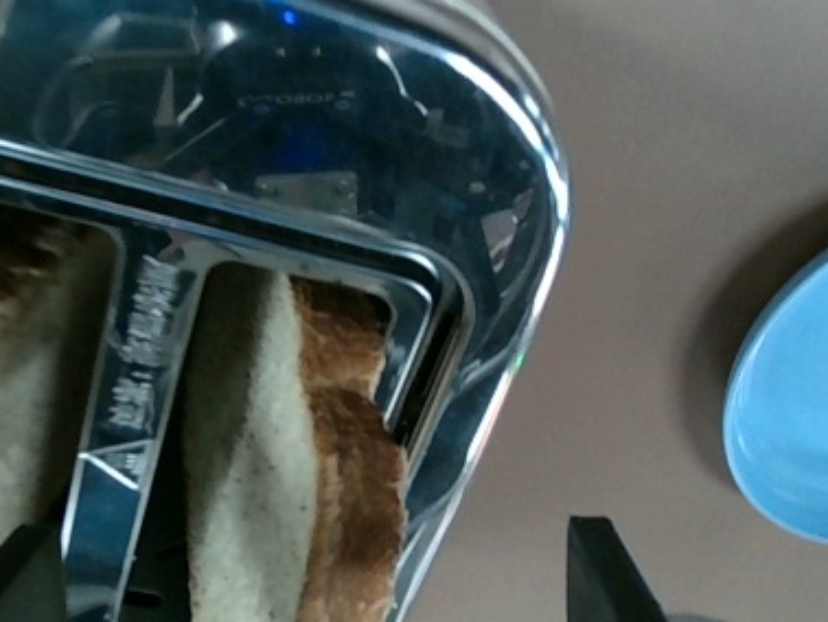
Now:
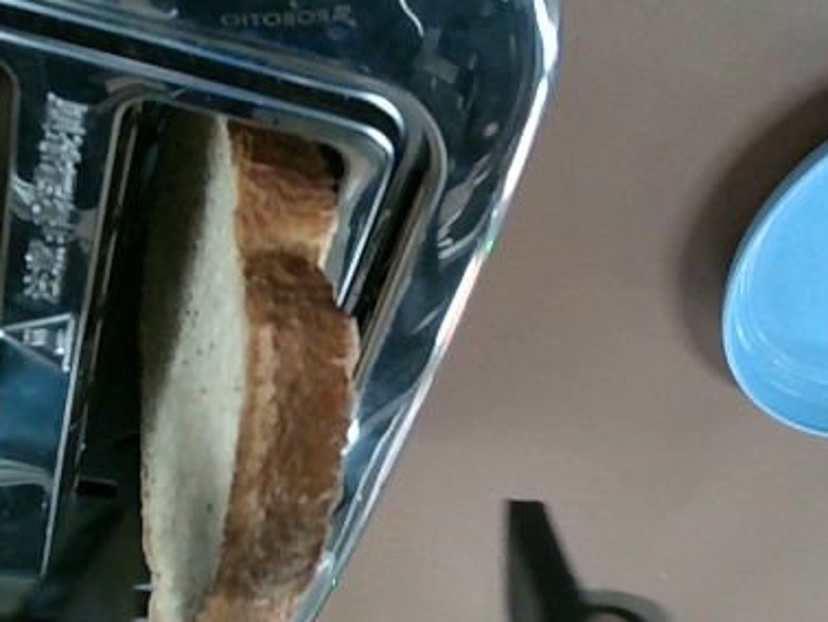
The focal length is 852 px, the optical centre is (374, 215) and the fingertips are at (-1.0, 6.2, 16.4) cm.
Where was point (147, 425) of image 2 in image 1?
[195, 538]
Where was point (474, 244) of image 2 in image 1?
[498, 374]
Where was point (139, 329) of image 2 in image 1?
[183, 446]
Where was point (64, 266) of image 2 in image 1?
[147, 398]
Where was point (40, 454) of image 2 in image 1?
[108, 566]
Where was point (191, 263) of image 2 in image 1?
[244, 390]
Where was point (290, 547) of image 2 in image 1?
out of view
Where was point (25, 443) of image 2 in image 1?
[96, 556]
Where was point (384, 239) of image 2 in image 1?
[420, 372]
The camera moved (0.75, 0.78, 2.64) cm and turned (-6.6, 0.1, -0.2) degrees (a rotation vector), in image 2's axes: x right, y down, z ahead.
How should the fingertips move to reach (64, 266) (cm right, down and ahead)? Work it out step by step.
Match in image 1: (147, 398)
Lens distortion: small
With the camera's turn undone = (147, 398) rotated by (6.6, -0.1, 0.2) degrees = (149, 297)
Shift in x = 149 - 64 = 85 px
Pixels from centre = 149 - 374 = -225 px
Depth = (focal length × move right - pixels from centre × move ahead) / shift = (852 × 0.75 - (-225) × 2.64) / 85 = (639 - (-594)) / 85 = 1233 / 85 = 14.5 cm
Right of the camera = (x - centre x) × depth / focal length = (64 - 374) × 14.5 / 852 = -5.3 cm
Down from the camera = (y - centre y) × depth / focal length = (266 - 215) × 14.5 / 852 = 0.9 cm
Offset = (right, down, depth) - fingertips = (-5.3, 0.9, 14.5) - (-1.0, 6.2, 16.4) = (-4.3, -5.3, -1.9) cm
Between the fingers? no
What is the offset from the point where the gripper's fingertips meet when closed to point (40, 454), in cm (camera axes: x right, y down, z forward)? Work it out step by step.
Match in image 1: (108, 566)
Lens distortion: small
With the camera's turn undone = (108, 566) rotated by (6.6, -0.1, 0.2) degrees = (116, 455)
Shift in x = 116 - 40 = 76 px
Pixels from centre = 116 - 374 = -258 px
Depth = (focal length × move right - pixels from centre × move ahead) / shift = (852 × 0.75 - (-258) × 2.64) / 76 = (639 - (-681.12)) / 76 = 1320.12 / 76 = 17.4 cm
Right of the camera = (x - centre x) × depth / focal length = (40 - 374) × 17.4 / 852 = -6.8 cm
Down from the camera = (y - centre y) × depth / focal length = (454 - 215) × 17.4 / 852 = 4.9 cm
Offset = (right, down, depth) - fingertips = (-6.8, 4.9, 17.4) - (-1.0, 6.2, 16.4) = (-5.8, -1.3, 1.0) cm
Between the fingers? no
